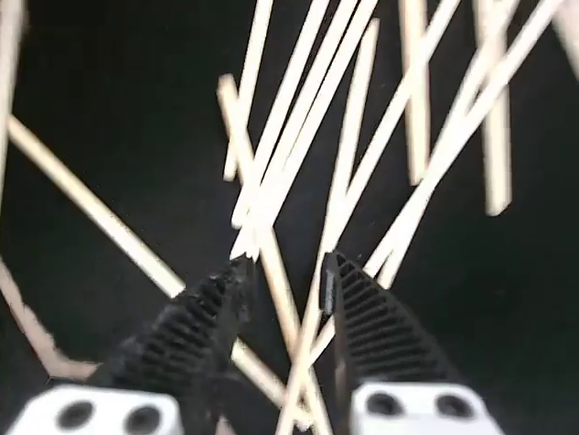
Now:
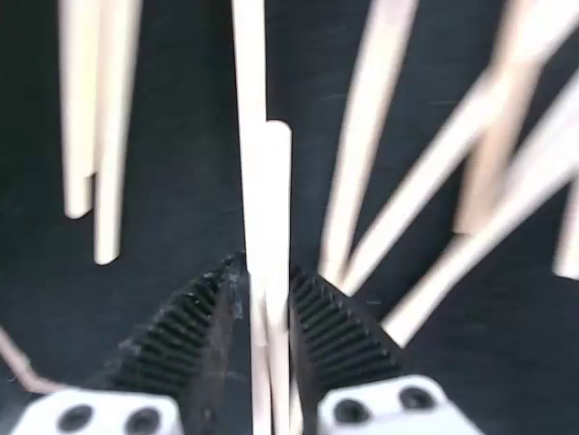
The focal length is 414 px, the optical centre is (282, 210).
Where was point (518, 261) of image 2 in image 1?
[457, 200]
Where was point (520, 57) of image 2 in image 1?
[420, 41]
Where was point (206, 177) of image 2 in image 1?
[203, 157]
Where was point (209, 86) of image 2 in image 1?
[201, 84]
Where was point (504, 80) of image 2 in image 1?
[412, 58]
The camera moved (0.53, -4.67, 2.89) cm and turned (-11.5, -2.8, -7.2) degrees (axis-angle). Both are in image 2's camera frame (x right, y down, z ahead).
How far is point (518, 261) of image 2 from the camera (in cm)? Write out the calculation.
Same point in image 1: (457, 200)
Lens distortion: small
With the camera's turn undone = (457, 200) rotated by (11.5, 2.8, 7.2) degrees = (490, 139)
Shift in y = 139 − 261 = -122 px
Pixels from centre = 139 − 210 = -71 px
Depth = (focal length × move down − pixels from centre × move ahead) / shift = (414 × (-4.67) − (-71) × 2.89) / (-122) = (-1933.38 − (-205.19)) / (-122) = -1728.19 / (-122) = 14.2 cm
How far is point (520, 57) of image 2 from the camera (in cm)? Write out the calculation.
Same point in image 1: (420, 41)
Lens distortion: small
With the camera's turn undone = (420, 41) rotated by (11.5, 2.8, 7.2) degrees = (488, -47)
Shift in y = -47 − 57 = -104 px
Pixels from centre = -47 − 210 = -257 px
Depth = (focal length × move down − pixels from centre × move ahead) / shift = (414 × (-4.67) − (-257) × 2.89) / (-104) = (-1933.38 − (-742.73)) / (-104) = -1190.65 / (-104) = 11.4 cm
